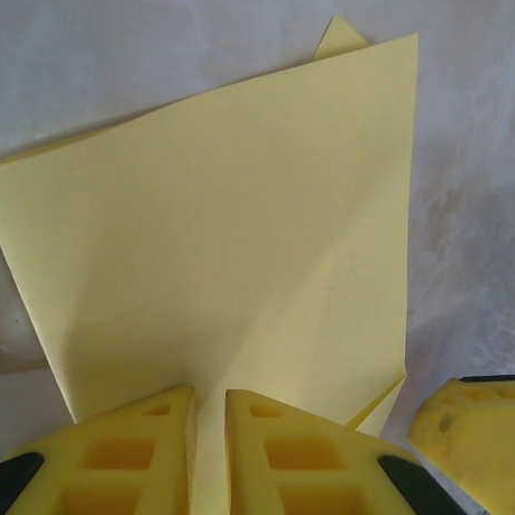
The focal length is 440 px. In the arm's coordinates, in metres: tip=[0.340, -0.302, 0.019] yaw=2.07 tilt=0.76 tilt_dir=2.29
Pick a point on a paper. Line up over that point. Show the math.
Paper: pixel (211, 245)
Going straight down, the gripper lands at: (204, 407)
Gap right in the image ≈ 0.002 m
Gap up in the image ≈ 0.037 m
Image right, in the arm's axes = (cos(yaw), sin(yaw)) = (cos(2.07), sin(2.07)) = (-0.479, 0.878)
Image up, in the arm's axes = (-sin(yaw), cos(yaw)) = (-0.878, -0.479)
Move = gap right × image right + gap up × image up = 0.002 × (-0.479, 0.878) + 0.037 × (-0.878, -0.479) = (-0.033, -0.016) m
New position = tip + move = (0.340, -0.302) + (-0.033, -0.016) = (0.307, -0.318) m
Distance to move = √((-0.033)² + (-0.016)²) = 0.037 m
Already lined up (within 0.02 m)? 0.037 ≥ 0.02, so no
